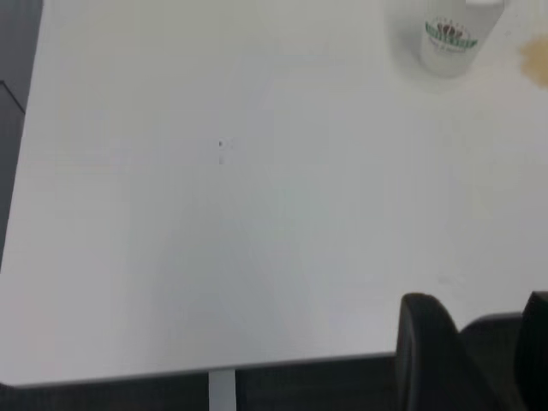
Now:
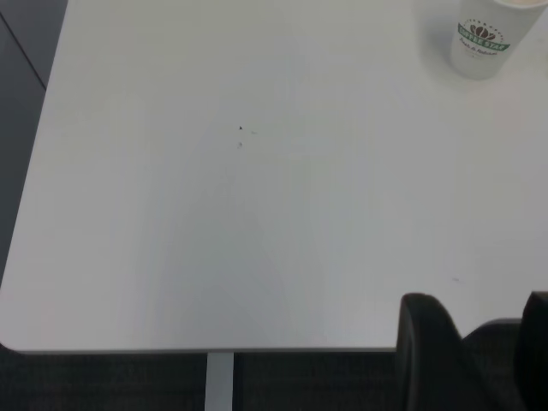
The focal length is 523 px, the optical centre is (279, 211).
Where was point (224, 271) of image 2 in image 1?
[216, 288]
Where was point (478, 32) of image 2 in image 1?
[445, 30]
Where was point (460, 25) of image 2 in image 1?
[427, 24]
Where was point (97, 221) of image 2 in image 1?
[84, 250]
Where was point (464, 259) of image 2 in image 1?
[452, 255]
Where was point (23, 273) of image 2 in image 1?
[14, 309]
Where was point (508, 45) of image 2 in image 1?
[475, 42]
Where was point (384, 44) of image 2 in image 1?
[355, 49]
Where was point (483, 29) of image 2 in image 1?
[450, 27]
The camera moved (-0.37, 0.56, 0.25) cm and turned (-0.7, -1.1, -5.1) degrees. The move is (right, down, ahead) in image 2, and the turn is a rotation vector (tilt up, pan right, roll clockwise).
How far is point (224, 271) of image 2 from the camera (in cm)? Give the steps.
Match in image 1: (216, 288)
Lens distortion: small
Without the rotation = (216, 288) rotated by (0.7, 1.1, 5.1) degrees = (220, 276)
Parallax in y = 276 - 271 = 5 px, too small to triangulate
Depth ≈ 50.1 cm
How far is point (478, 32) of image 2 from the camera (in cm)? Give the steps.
Match in image 1: (445, 30)
Lens distortion: small
Without the rotation = (445, 30) rotated by (0.7, 1.1, 5.1) degrees = (473, 38)
Parallax in y = 38 - 32 = 6 px, too small to triangulate
Depth ≈ 55.0 cm
